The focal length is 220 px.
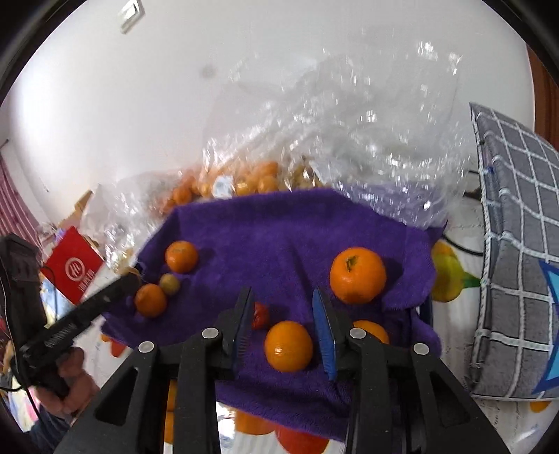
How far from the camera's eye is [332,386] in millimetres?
111

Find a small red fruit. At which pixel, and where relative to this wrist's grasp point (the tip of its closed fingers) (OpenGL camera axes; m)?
(260,315), offset (-0.020, -0.025, -0.033)

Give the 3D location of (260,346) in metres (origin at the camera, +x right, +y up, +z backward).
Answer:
(-0.018, -0.085, -0.152)

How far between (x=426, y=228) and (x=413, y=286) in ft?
0.169

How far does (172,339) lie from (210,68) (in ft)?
1.444

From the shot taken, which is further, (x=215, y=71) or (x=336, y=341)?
(x=215, y=71)

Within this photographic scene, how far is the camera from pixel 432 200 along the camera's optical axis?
0.484ft

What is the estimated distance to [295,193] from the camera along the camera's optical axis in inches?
9.20

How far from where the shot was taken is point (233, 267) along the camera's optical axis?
22.7 cm

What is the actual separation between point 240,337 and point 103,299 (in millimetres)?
144

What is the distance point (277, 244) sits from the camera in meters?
0.229

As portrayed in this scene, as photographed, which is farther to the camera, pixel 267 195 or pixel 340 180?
pixel 267 195

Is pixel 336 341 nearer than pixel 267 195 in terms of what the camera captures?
Yes

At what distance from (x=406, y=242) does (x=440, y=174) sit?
0.076 meters

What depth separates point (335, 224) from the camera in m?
0.216

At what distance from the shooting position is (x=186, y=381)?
5.0cm

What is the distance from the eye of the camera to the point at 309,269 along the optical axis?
0.192 m

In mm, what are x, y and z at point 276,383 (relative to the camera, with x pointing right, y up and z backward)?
(-5, -102, -126)
